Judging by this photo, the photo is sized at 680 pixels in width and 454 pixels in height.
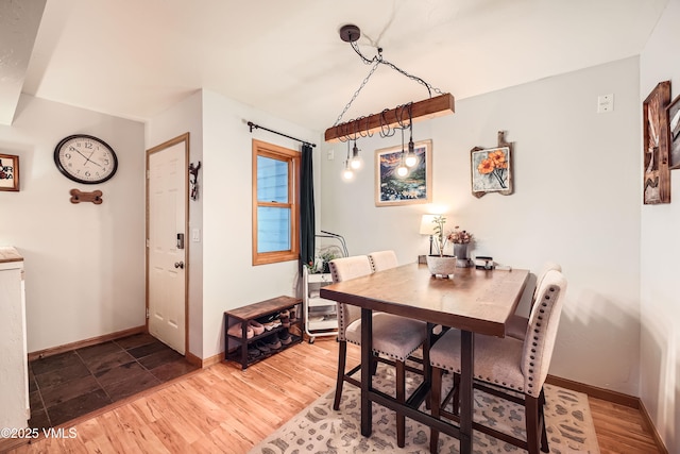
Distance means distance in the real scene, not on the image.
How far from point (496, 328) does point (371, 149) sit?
2655 millimetres

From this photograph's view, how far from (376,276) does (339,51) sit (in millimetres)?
1649

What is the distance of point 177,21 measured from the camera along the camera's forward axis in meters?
1.71

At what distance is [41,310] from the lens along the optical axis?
280cm

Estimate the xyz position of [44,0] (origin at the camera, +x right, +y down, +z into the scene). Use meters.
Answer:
(-1.34, -1.02, 1.27)

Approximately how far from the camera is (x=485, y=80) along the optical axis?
240 cm

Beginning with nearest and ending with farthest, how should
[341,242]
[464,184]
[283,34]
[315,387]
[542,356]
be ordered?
[542,356] → [283,34] → [315,387] → [464,184] → [341,242]

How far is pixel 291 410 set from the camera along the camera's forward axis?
201cm

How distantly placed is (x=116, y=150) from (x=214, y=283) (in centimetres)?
207

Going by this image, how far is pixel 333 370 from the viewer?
8.38 feet

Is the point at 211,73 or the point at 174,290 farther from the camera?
the point at 174,290

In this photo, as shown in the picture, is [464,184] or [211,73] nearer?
[211,73]

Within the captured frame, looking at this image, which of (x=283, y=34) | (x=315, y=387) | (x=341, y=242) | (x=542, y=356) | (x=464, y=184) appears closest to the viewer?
(x=542, y=356)

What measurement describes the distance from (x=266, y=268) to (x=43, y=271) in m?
2.16

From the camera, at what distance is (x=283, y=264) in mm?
3416

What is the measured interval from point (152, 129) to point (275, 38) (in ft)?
7.68

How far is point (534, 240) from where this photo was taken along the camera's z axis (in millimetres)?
2420

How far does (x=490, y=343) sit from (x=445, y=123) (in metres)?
2.14

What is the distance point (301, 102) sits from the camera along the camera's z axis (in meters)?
2.89

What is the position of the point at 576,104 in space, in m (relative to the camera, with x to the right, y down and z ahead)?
(1.88, -0.97, 2.24)

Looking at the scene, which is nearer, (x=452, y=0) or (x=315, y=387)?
(x=452, y=0)

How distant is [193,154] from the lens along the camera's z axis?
2707mm

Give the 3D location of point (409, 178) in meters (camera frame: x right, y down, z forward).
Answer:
(0.77, -0.54, 3.12)
